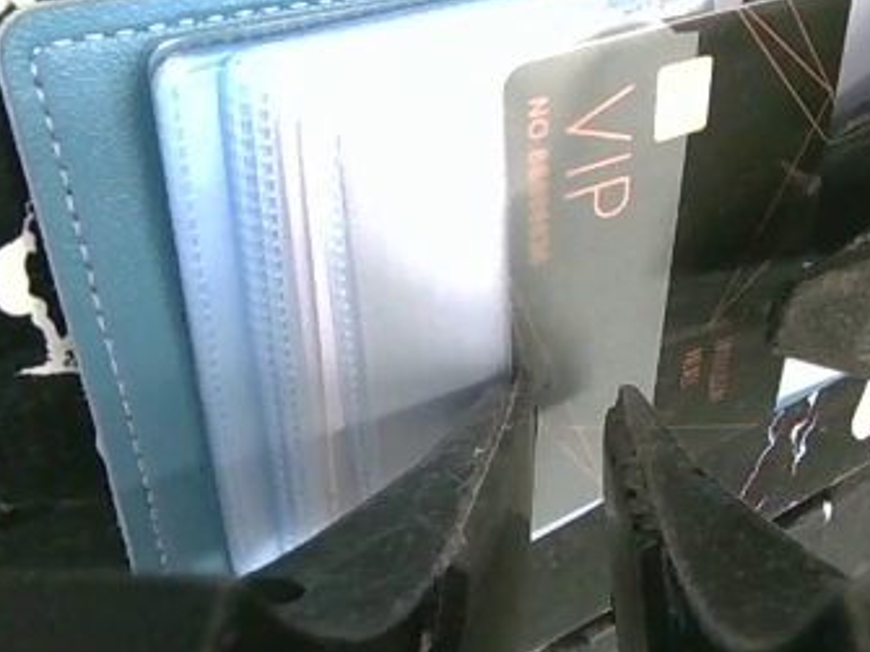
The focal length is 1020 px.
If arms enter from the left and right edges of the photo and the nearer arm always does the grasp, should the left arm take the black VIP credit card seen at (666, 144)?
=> no
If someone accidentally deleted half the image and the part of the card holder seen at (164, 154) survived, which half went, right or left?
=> right
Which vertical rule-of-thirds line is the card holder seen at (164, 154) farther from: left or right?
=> right
